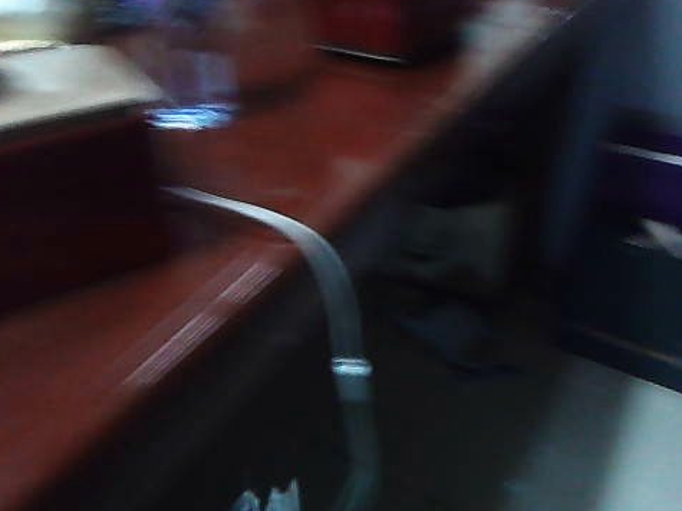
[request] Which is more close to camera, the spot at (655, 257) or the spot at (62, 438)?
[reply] The spot at (62, 438).
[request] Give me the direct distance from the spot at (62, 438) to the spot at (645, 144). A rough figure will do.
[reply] 127 centimetres.
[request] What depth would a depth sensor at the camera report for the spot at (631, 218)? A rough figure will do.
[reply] 130 centimetres.
